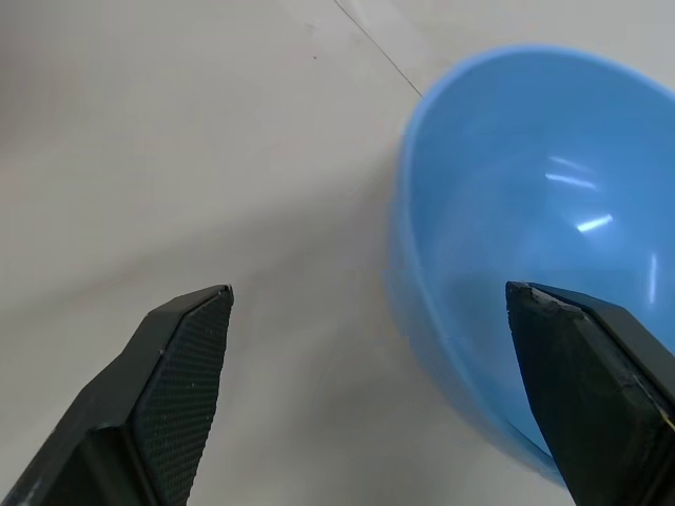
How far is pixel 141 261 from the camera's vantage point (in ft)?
0.45

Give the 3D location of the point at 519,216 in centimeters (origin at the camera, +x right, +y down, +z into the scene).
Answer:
(7.6, -1.4, 16.7)

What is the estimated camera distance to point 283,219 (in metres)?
0.16

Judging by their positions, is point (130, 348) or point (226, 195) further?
point (226, 195)

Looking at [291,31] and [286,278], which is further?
[291,31]

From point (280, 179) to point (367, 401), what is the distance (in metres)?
0.09

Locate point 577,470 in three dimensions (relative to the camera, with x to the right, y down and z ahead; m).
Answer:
(0.042, 0.038, 0.071)

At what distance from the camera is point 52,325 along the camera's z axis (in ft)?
0.40

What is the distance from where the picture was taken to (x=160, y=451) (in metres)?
0.06

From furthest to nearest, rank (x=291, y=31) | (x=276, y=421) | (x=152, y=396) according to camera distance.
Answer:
1. (x=291, y=31)
2. (x=276, y=421)
3. (x=152, y=396)

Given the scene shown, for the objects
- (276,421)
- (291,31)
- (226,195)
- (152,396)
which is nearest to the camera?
(152,396)

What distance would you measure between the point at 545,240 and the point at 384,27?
0.469ft

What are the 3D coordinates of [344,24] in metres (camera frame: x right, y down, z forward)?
(0.007, -0.120, 0.217)

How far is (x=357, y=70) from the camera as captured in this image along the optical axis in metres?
0.21

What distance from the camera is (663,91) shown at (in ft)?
0.49

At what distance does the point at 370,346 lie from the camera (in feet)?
0.47

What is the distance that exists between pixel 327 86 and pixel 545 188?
107 millimetres

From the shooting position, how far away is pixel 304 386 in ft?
0.43

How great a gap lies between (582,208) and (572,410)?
128 millimetres

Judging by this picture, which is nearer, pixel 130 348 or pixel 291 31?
pixel 130 348

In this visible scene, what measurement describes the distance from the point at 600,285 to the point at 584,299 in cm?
10.8

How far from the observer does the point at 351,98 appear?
197mm

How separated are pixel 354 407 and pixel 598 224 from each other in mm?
129
